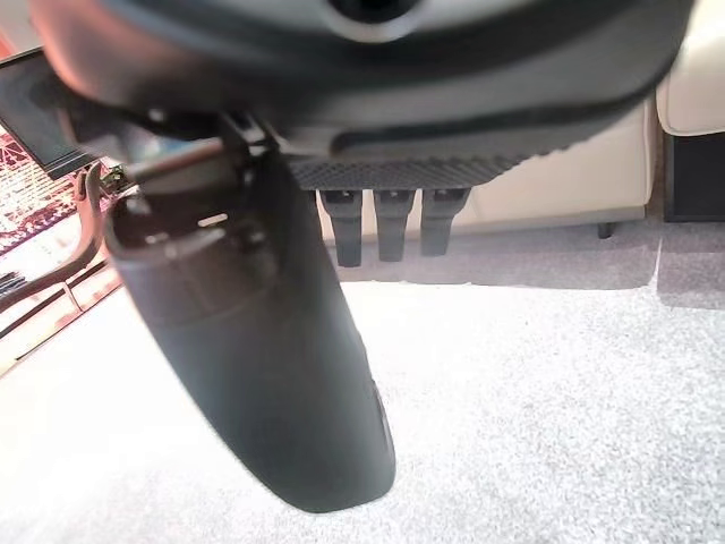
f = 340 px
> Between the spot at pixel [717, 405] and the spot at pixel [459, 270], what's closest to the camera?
The spot at pixel [717, 405] is closer.
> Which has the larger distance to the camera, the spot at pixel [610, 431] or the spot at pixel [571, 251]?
The spot at pixel [571, 251] is further.
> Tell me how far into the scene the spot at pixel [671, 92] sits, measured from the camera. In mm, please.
Looks like 397 mm.
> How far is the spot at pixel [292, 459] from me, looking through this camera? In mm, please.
Depth: 68 mm.
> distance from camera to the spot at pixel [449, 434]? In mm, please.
Its depth is about 494 mm.
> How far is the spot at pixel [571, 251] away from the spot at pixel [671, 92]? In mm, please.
Roughly 318 mm in a straight line.
